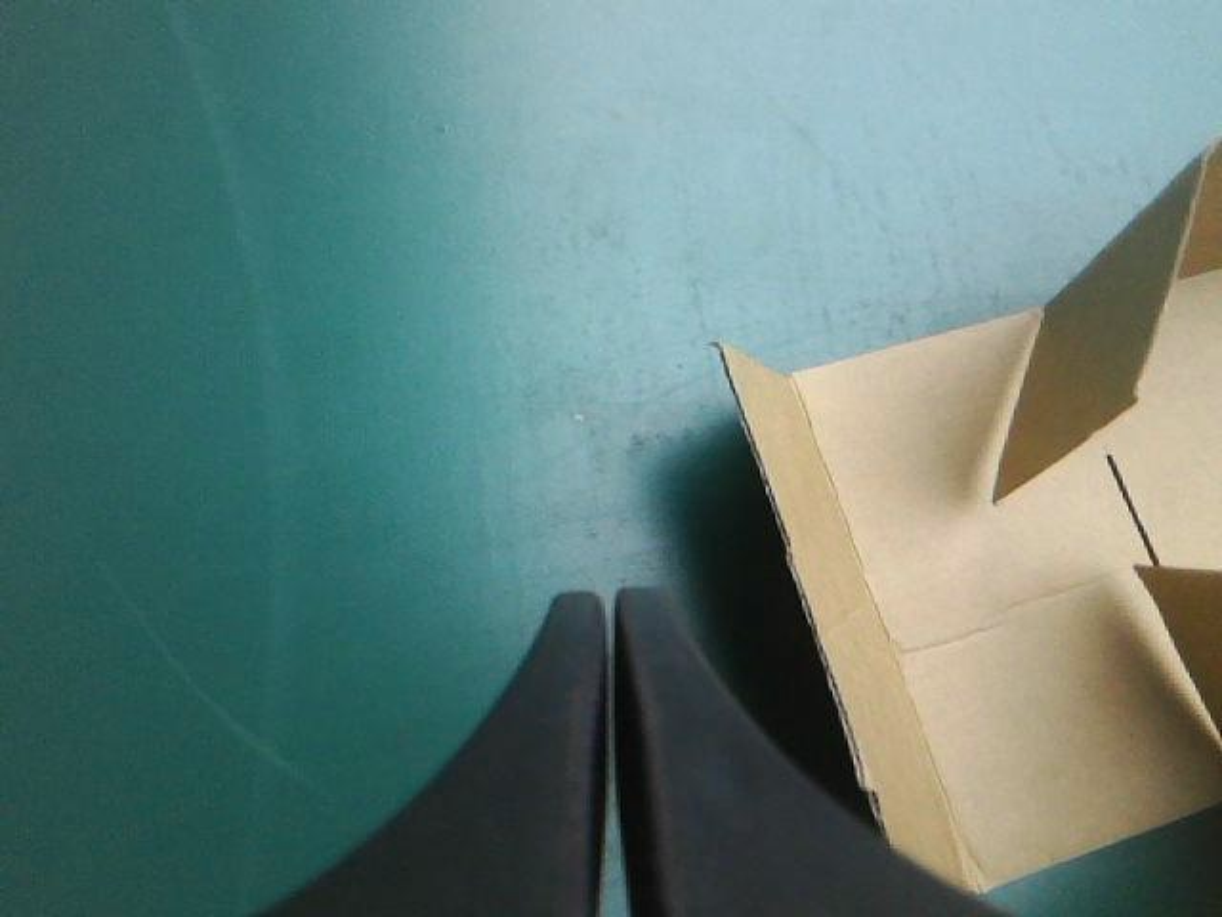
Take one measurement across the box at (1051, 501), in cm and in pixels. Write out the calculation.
Actual size ≈ 16.5 cm
Opposite edges: (993, 322), (1156, 825)
Apparent size = √((1156 - 993)² + (825 - 322)²) = 529 px
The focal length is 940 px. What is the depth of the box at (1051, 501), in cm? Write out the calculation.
Depth = focal length × actual size / apparent size = 940 × 16.5 / 529 = 29.3 cm
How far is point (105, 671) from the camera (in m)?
0.294
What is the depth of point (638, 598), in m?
0.113
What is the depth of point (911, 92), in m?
0.380
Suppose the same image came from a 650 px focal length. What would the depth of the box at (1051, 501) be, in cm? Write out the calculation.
Depth = focal length × actual size / apparent size = 650 × 16.5 / 529 = 20.3 cm
